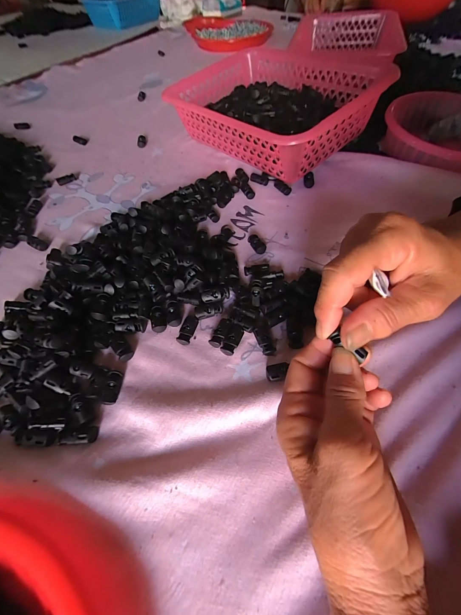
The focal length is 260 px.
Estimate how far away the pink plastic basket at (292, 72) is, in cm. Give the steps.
Edges: (162, 94), (369, 119)
Real size ~ 33.5 cm
Apparent size = sqrt((369 - 162)**2 + (119 - 94)**2) = 209 px
Depth = focal length * real size / apparent size = 260 * 33.5 / 209 = 41.7 cm
